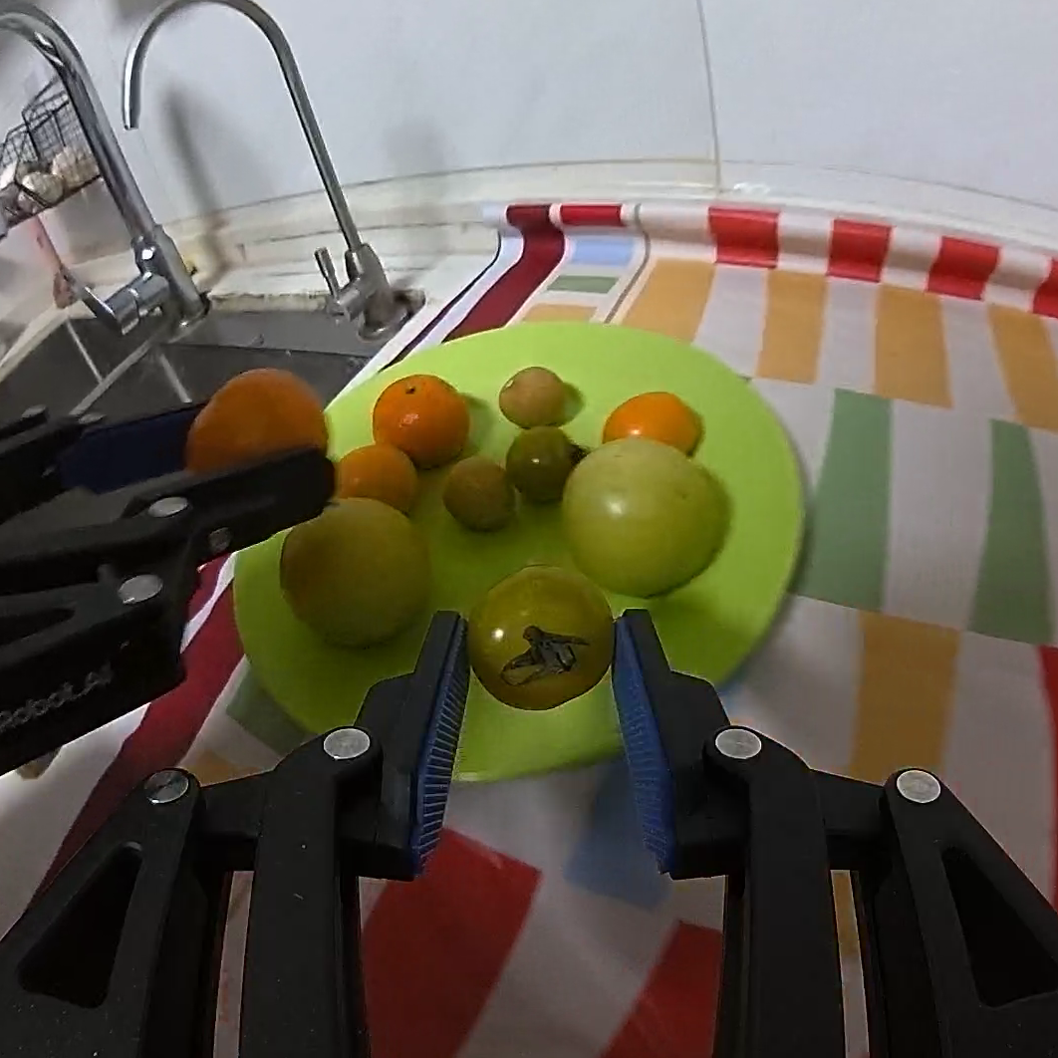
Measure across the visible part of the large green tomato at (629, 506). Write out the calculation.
Physical size ≈ 5.0 cm
Endpoints: (583, 460), (698, 574)
Apparent size = √((698 - 583)² + (574 - 460)²) = 162 px
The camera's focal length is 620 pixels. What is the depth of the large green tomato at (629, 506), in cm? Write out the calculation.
Depth = focal length · physical size / apparent size = 620 · 5.0 / 162 = 19.1 cm
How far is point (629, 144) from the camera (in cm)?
34.7
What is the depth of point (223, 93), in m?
0.426
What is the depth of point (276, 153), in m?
0.460
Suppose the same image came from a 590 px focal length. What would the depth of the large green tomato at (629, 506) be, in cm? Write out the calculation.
Depth = focal length · physical size / apparent size = 590 · 5.0 / 162 = 18.2 cm
